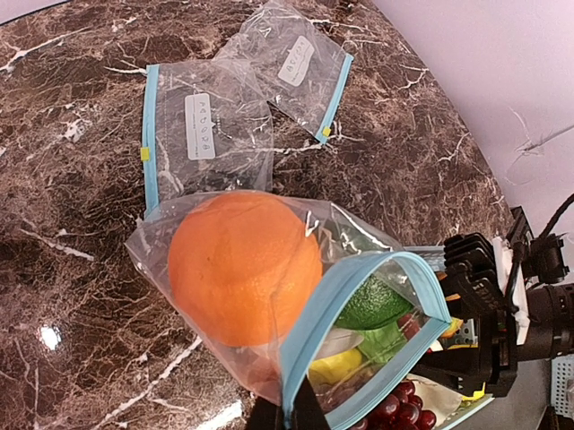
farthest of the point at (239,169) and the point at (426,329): The point at (239,169)
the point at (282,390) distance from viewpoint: 72 millimetres
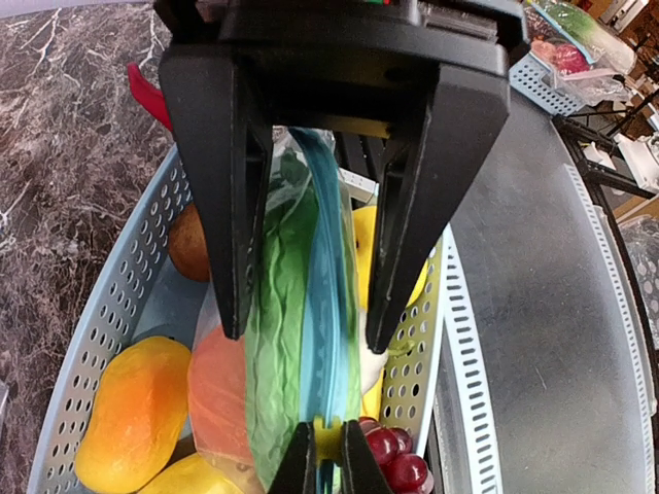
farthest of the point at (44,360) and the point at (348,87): The point at (44,360)
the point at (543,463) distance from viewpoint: 280 millimetres
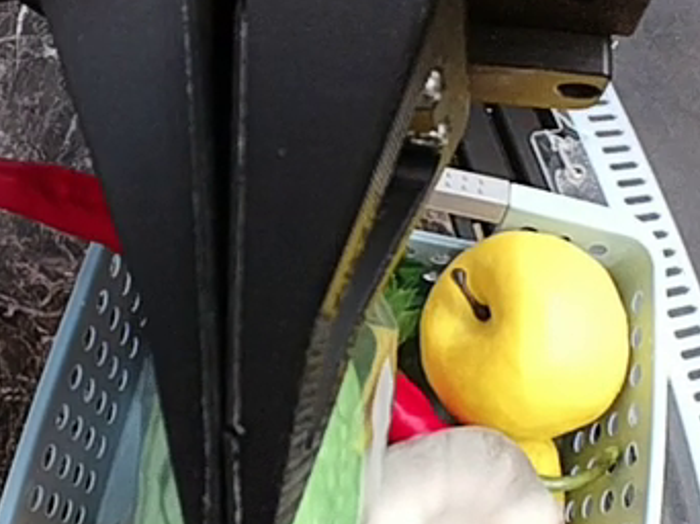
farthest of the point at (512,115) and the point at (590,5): The point at (512,115)
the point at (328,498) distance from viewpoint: 112 millimetres
